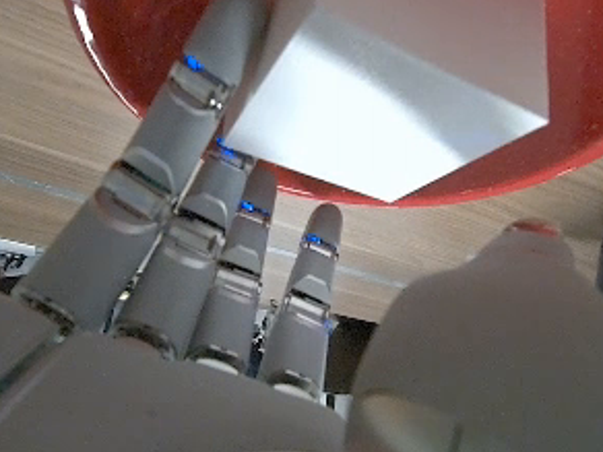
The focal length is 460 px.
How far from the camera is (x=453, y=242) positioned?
15.95 inches

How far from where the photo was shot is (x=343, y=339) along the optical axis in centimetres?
113.6

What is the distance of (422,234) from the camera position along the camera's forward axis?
1.296 ft

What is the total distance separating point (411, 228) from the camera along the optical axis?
15.11 inches

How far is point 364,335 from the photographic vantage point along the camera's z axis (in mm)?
1087

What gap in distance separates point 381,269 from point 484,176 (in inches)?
13.05

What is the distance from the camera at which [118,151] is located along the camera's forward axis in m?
0.318

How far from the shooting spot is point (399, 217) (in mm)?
365

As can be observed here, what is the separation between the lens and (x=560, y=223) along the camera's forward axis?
0.338 metres

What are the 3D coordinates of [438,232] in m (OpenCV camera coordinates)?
(0.115, 0.006, 0.385)

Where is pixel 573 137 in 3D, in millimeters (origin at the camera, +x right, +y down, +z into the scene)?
(91, -27, 156)

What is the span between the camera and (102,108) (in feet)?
0.876

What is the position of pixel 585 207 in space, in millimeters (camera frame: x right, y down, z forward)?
(190, -11, 309)
